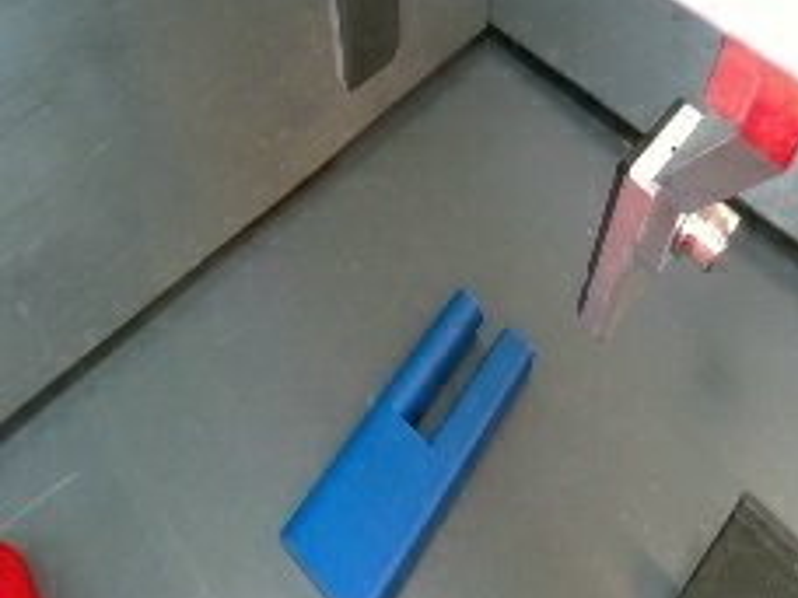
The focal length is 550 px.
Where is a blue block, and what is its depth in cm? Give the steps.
Location: (362, 529)
Edge pixels: (357, 430), (452, 489)
Size in pixels = √((452 - 357)² + (489 - 430)²) = 112 px
True size ≈ 3.8 cm
Depth = focal length × true size / size in pixels = 550 × 3.8 / 112 = 18.7 cm
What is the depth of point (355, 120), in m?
0.28
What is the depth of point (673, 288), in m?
0.25
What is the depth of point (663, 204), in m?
0.10
